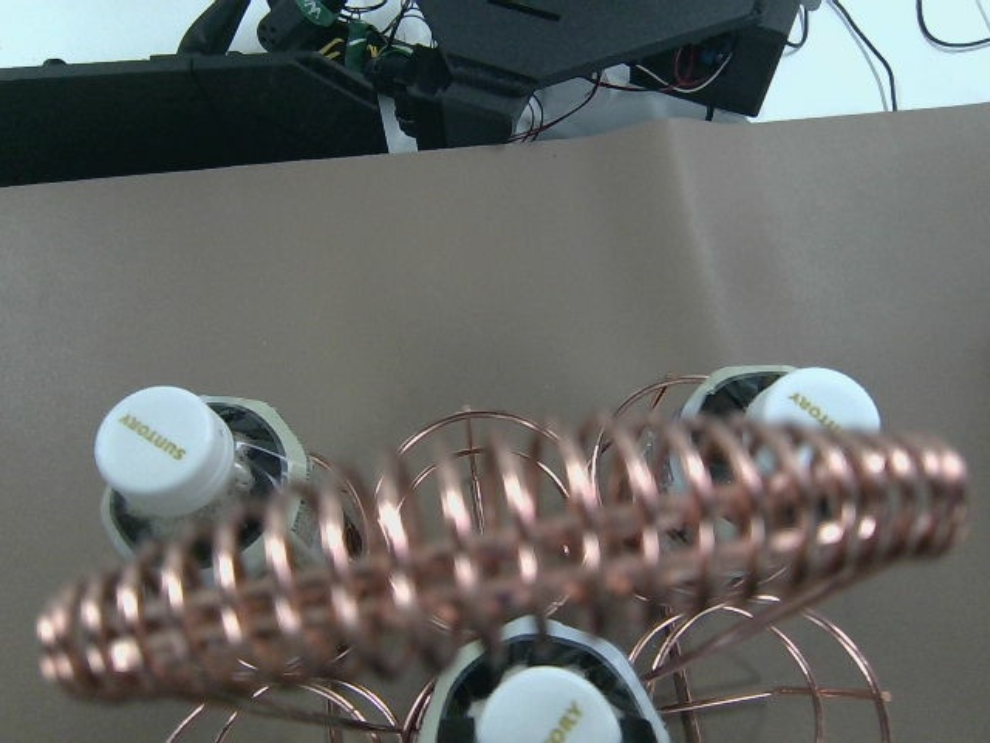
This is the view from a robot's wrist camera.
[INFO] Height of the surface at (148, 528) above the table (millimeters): 184
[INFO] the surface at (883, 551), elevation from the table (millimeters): 226
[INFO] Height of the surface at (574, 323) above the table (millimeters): 0
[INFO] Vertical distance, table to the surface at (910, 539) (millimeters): 228
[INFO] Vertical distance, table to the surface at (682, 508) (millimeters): 235
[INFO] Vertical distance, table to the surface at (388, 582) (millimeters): 236
